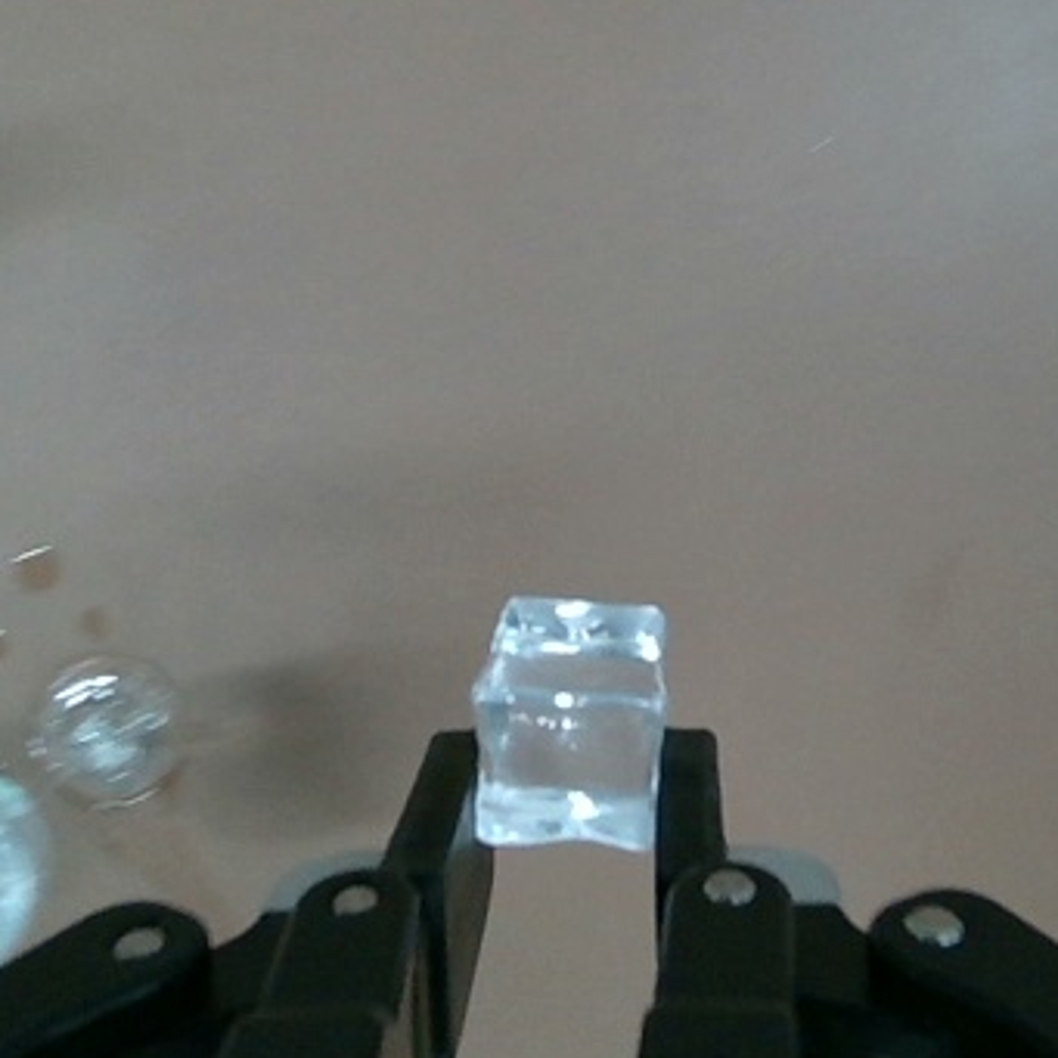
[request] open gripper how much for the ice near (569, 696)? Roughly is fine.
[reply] 2 cm
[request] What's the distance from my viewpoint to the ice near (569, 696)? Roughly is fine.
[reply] The ice near (569, 696) sits about 15 cm away.
